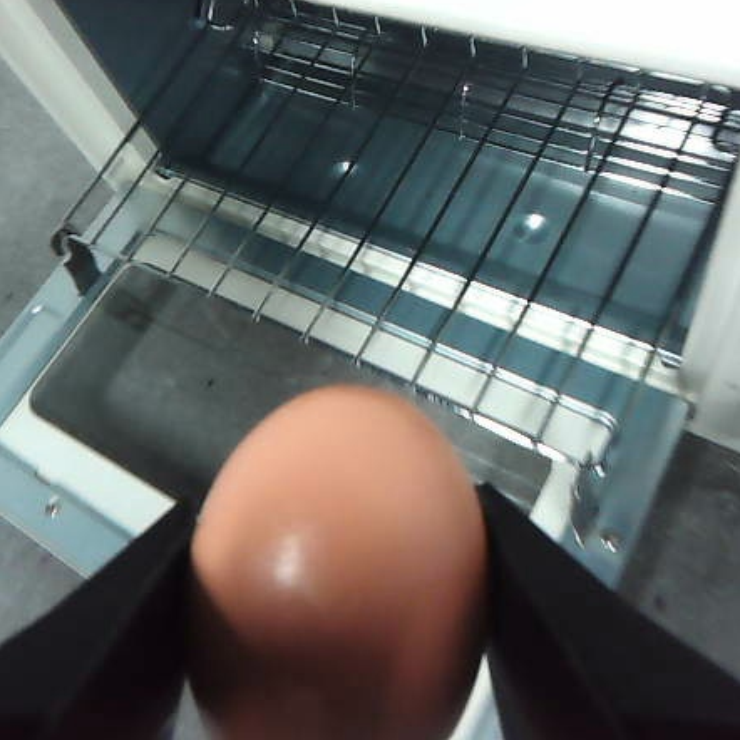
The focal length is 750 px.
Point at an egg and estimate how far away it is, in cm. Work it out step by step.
Location: (339, 596)
Edge pixels: (191, 562), (484, 562)
Size in the image = 484 - 191 = 293 px
Physical size ≈ 3.9 cm
Depth = focal length × physical size / size in the image = 750 × 3.9 / 293 = 10.0 cm
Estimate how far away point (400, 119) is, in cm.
39.5
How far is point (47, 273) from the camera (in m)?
0.437
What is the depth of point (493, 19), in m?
0.158
